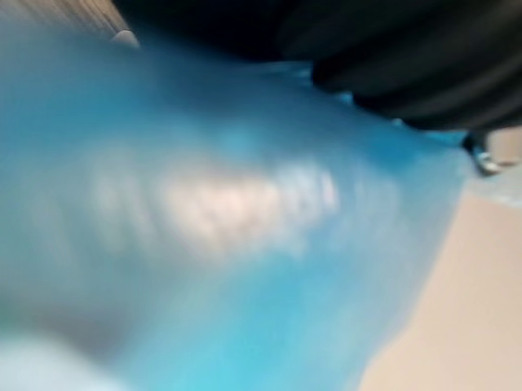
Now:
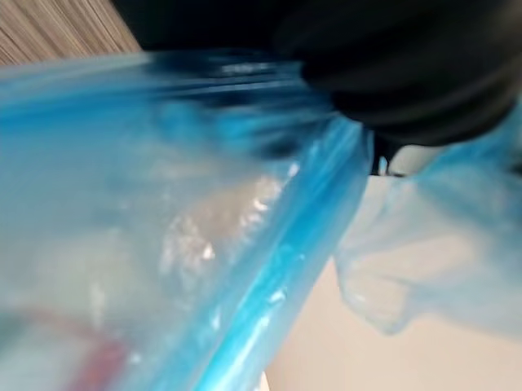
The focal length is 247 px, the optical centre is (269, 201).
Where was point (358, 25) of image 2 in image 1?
on the gripper
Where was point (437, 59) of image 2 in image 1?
on the gripper
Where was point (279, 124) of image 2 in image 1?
moved
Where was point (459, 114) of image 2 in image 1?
on the gripper
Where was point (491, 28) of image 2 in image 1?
on the gripper
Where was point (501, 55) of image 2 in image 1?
on the gripper
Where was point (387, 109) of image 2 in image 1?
on the gripper
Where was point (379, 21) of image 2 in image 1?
on the gripper
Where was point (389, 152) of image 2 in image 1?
on the gripper
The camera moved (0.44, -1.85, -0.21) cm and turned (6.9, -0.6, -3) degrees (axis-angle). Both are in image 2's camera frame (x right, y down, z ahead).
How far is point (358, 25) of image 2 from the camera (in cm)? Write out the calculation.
Same point in image 1: it moves with the camera, so can't triangulate
Estimated depth: about 7.2 cm
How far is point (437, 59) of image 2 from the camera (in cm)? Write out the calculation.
Same point in image 1: it moves with the camera, so can't triangulate
Estimated depth: about 4.7 cm
